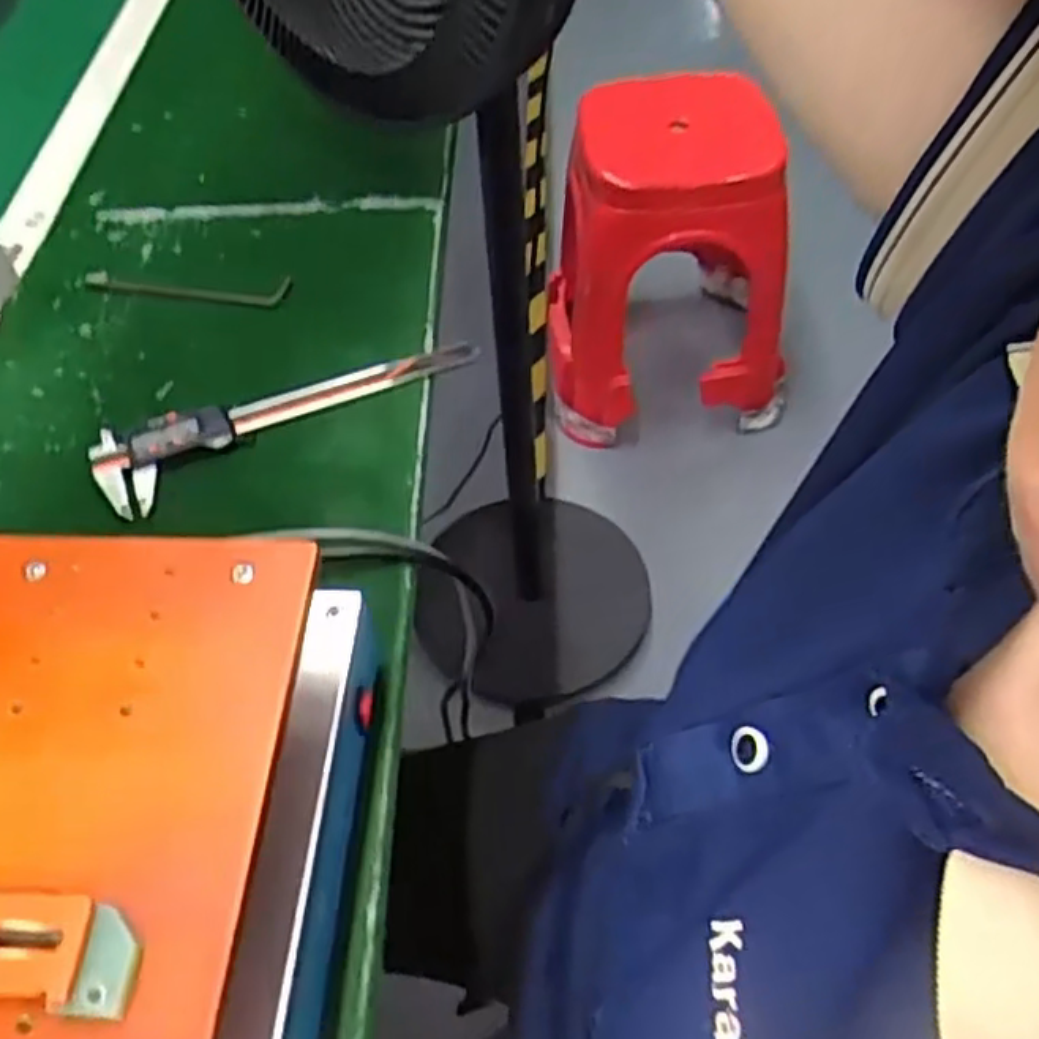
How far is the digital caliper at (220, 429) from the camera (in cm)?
57.5
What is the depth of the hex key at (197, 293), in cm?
66.1
